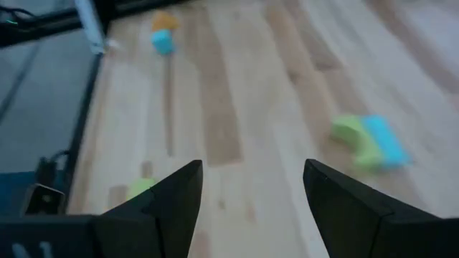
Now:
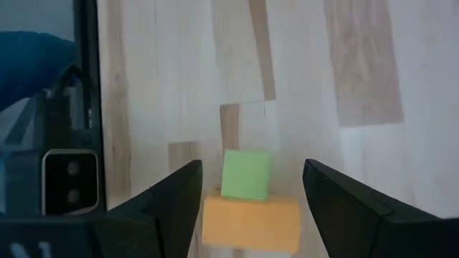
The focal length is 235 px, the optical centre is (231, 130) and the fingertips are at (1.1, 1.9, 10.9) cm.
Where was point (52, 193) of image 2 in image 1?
[30, 207]
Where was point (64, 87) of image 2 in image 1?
[56, 158]
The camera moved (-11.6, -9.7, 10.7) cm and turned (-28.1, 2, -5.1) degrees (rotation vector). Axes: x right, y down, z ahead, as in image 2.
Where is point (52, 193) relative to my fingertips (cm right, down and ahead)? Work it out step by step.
In image 1: (30, 207)
Lens distortion: small
With the camera's turn undone = (30, 207) rotated by (28.1, -2, 5.1) degrees = (18, 71)
Parallax in y = 71 - 193 = -122 px
Pixels from centre = 71 - 130 = -59 px
Depth = (focal length * move down - pixels from centre * move ahead) / parallax = (235 * (-9.7) - (-59) * 10.7) / (-122) = (-2279.5 - (-631.3)) / (-122) = -1648.2 / (-122) = 13.5 cm
Right of the camera = (x - centre x) * depth / focal length = (52 - 231) * 13.5 / 235 = -10.3 cm
Down from the camera = (y - centre y) * depth / focal length = (193 - 130) * 13.5 / 235 = 3.6 cm
From the fingertips = (right, down, depth) - fingertips = (-10.3, 3.6, 13.5) - (1.1, 1.9, 10.9) = (-11.4, 1.7, 2.6) cm
Would closing now pinch that exact spot? no
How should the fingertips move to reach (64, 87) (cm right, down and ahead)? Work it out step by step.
In image 1: (56, 158)
Lens distortion: small
With the camera's turn undone = (56, 158) rotated by (28.1, -2, 5.1) degrees = (31, 19)
Parallax in y = 19 - 87 = -68 px
Pixels from centre = 19 - 130 = -111 px
Depth = (focal length * move down - pixels from centre * move ahead) / parallax = (235 * (-9.7) - (-111) * 10.7) / (-68) = (-2279.5 - (-1187.7)) / (-68) = -1091.8 / (-68) = 16.1 cm
Right of the camera ≈ -11.7 cm
Down from the camera ≈ -3.0 cm
From the fingertips = (right, down, depth) - fingertips = (-11.7, -3.0, 16.1) - (1.1, 1.9, 10.9) = (-12.8, -4.9, 5.2) cm
Would closing now pinch that exact spot? no
